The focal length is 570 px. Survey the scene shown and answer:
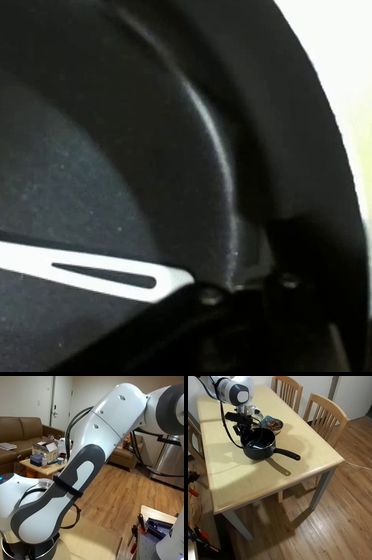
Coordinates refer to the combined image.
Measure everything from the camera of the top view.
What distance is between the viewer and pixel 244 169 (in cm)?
17.9

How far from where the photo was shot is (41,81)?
0.617 ft

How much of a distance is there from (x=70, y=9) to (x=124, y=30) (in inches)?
0.73

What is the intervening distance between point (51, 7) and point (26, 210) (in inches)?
2.56

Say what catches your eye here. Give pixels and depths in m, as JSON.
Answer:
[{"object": "slotted handle", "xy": [9, 254], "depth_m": 0.186}]

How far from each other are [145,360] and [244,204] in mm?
90

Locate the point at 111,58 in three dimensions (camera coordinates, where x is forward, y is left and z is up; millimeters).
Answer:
(184, 24, 41)

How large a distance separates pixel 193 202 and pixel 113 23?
0.062 metres

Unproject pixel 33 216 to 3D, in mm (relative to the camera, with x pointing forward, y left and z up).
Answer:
(188, 50, -10)

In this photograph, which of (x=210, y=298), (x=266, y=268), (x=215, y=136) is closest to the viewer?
(x=210, y=298)

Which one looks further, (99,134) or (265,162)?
(99,134)

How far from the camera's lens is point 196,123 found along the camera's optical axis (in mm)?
185

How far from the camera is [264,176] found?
170 mm

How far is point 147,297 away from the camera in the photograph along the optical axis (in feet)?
0.606

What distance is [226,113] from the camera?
176 mm

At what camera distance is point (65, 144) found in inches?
7.47

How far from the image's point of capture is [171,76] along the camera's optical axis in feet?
0.599

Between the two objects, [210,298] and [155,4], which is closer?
[210,298]
